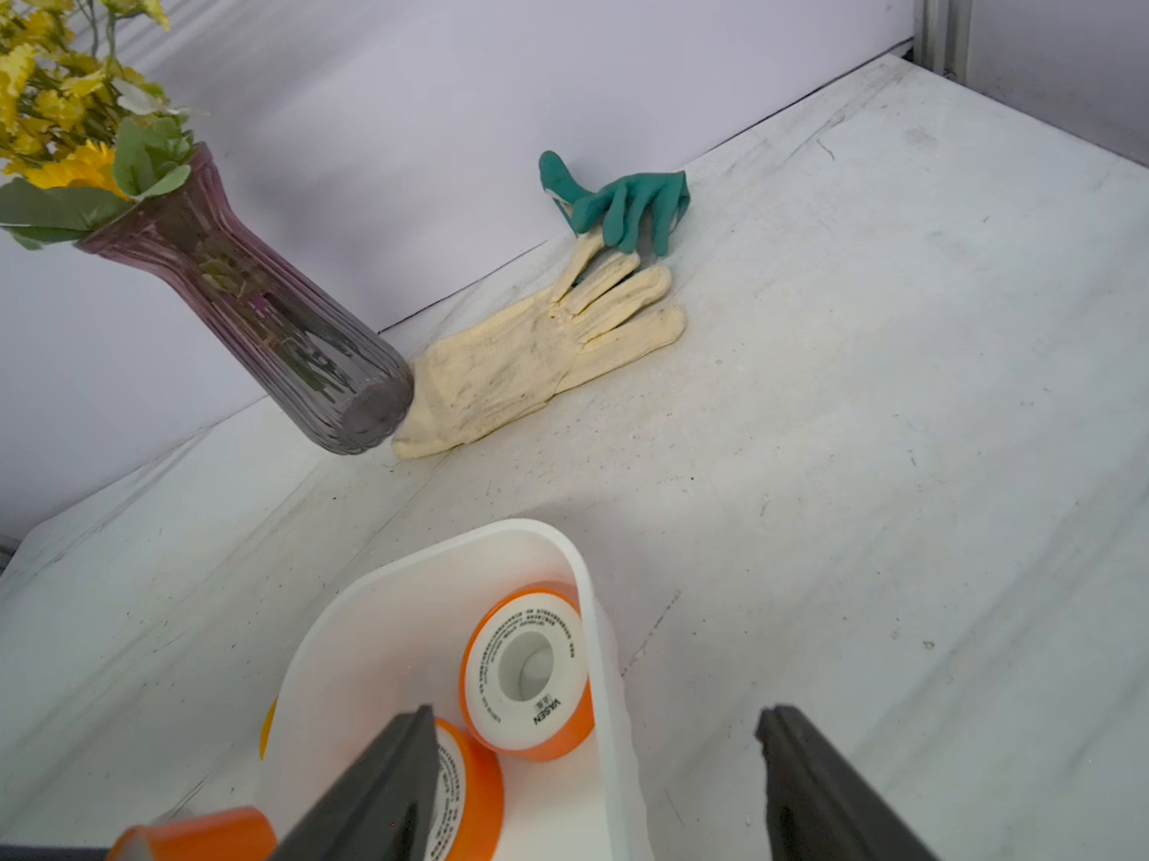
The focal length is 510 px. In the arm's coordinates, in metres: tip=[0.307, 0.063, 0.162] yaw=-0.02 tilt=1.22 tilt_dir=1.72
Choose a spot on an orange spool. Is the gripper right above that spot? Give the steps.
Orange spool: at (469, 773)
Spot straight below the gripper: (752, 835)
Offset right in the picture ≈ -0.115 m
Offset up in the picture ≈ 0.022 m
Picture right, in the arm's axes = (cos(yaw), sin(yaw)) = (cos(-0.02), sin(-0.02)) = (1.000, -0.020)
Picture up, in the arm's axes = (-sin(yaw), cos(yaw)) = (0.020, 1.000)
Move = offset right * picture right + offset up * picture up = -0.115 * (1.000, -0.020) + 0.022 * (0.020, 1.000) = (-0.115, 0.024) m
Target = tip + move = (0.307, 0.063) + (-0.115, 0.024) = (0.192, 0.087) m
Distance to move = sqrt((-0.115)^2 + 0.024^2) = 0.117 m
Lined up (within 0.02 m)? 0.117 >= 0.02, so no
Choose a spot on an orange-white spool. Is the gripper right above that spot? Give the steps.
Orange-white spool: at (525, 663)
Spot straight below the gripper: (752, 835)
Offset right in the picture ≈ -0.096 m
Offset up in the picture ≈ 0.067 m
Picture right, in the arm's axes = (cos(yaw), sin(yaw)) = (cos(-0.02), sin(-0.02)) = (1.000, -0.020)
Picture up, in the arm's axes = (-sin(yaw), cos(yaw)) = (0.020, 1.000)
Move = offset right * picture right + offset up * picture up = -0.096 * (1.000, -0.020) + 0.067 * (0.020, 1.000) = (-0.095, 0.069) m
Target = tip + move = (0.307, 0.063) + (-0.095, 0.069) = (0.212, 0.132) m
Distance to move = sqrt((-0.095)^2 + 0.069^2) = 0.117 m
Lined up (within 0.02 m)? 0.117 >= 0.02, so no
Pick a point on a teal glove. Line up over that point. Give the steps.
Teal glove: at (626, 197)
Spot straight below the gripper: (752, 835)
Offset right in the picture ≈ -0.011 m
Offset up in the picture ≈ 0.379 m
Picture right, in the arm's axes = (cos(yaw), sin(yaw)) = (cos(-0.02), sin(-0.02)) = (1.000, -0.020)
Picture up, in the arm's axes = (-sin(yaw), cos(yaw)) = (0.020, 1.000)
Move = offset right * picture right + offset up * picture up = -0.011 * (1.000, -0.020) + 0.379 * (0.020, 1.000) = (-0.003, 0.379) m
Target = tip + move = (0.307, 0.063) + (-0.003, 0.379) = (0.304, 0.442) m
Distance to move = sqrt((-0.003)^2 + 0.379^2) = 0.379 m
Already lined up (within 0.02 m)? 0.379 >= 0.02, so no
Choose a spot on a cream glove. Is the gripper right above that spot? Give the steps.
Cream glove: at (489, 375)
Spot straight below the gripper: (752, 835)
Offset right in the picture ≈ -0.156 m
Offset up in the picture ≈ 0.300 m
Picture right, in the arm's axes = (cos(yaw), sin(yaw)) = (cos(-0.02), sin(-0.02)) = (1.000, -0.020)
Picture up, in the arm's axes = (-sin(yaw), cos(yaw)) = (0.020, 1.000)
Move = offset right * picture right + offset up * picture up = -0.156 * (1.000, -0.020) + 0.300 * (0.020, 1.000) = (-0.150, 0.303) m
Target = tip + move = (0.307, 0.063) + (-0.150, 0.303) = (0.157, 0.366) m
Distance to move = sqrt((-0.150)^2 + 0.303^2) = 0.338 m
Lined up (within 0.02 m)? 0.338 >= 0.02, so no
